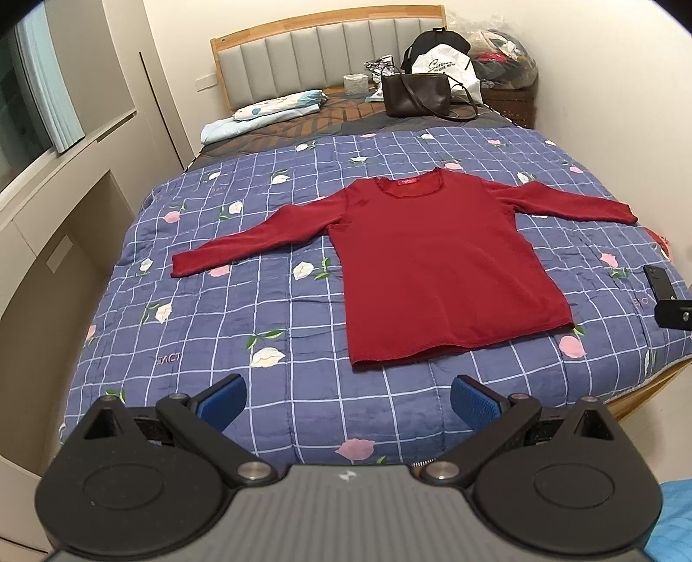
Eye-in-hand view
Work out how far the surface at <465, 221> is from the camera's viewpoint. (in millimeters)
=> 654 millimeters
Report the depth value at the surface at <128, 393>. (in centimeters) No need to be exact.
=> 48 centimeters
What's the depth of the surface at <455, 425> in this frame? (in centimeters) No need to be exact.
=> 41 centimeters
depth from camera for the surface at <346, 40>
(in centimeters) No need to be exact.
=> 149 centimeters
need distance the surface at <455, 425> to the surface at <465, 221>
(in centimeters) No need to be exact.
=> 44 centimeters
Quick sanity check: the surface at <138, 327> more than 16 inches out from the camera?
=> yes
